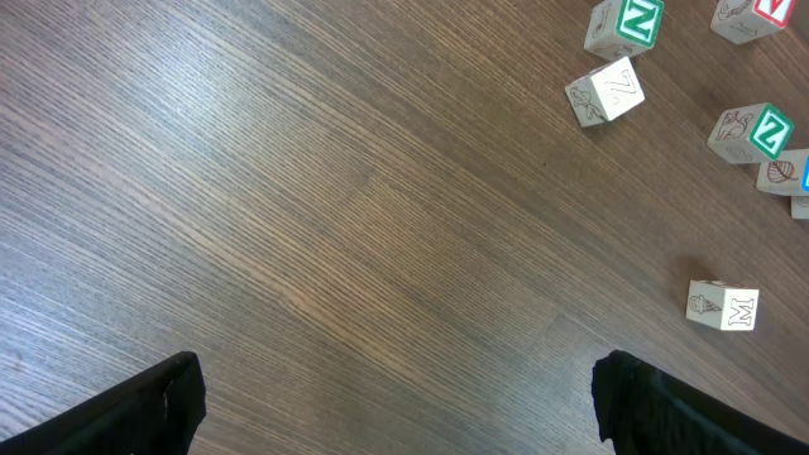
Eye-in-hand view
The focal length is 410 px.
Operator: Would moving the gripper 100 millimeters in its pointing direction leave it still before the pale cube seen at (723, 303)?
A) No B) Yes
Robot: B)
Operator: left or right of the gripper, the pale cube seen at (723, 303)?
A) right B) left
Robot: A)
